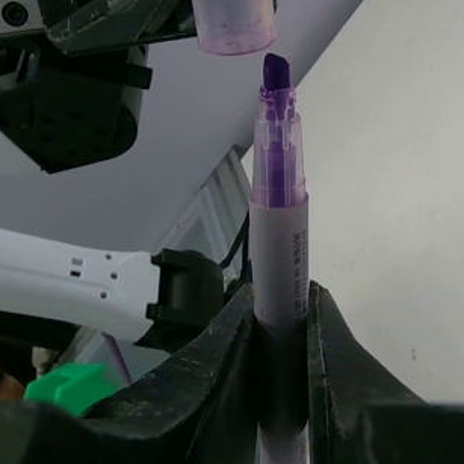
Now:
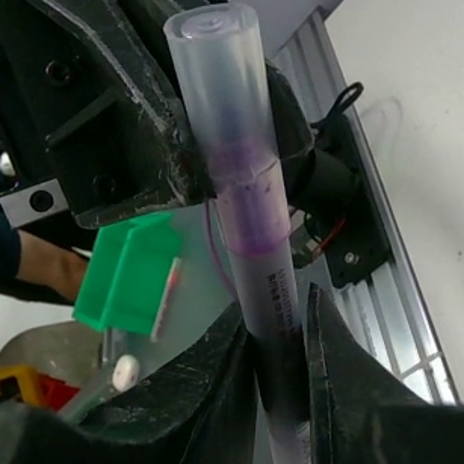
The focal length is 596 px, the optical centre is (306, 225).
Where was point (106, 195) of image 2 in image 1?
moved
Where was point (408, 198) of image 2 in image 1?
hidden
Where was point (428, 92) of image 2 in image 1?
[343, 230]
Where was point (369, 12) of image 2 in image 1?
hidden
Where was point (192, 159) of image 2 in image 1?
moved
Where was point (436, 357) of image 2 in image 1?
out of view
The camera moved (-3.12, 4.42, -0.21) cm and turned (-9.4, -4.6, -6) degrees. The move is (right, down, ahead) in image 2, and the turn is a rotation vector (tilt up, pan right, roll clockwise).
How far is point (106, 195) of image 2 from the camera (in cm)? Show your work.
Match in image 1: it moved, so can't triangulate
Depth ≈ 14.8 cm
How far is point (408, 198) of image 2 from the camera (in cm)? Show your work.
Match in image 1: hidden, so can't triangulate
Depth ≈ 54.7 cm
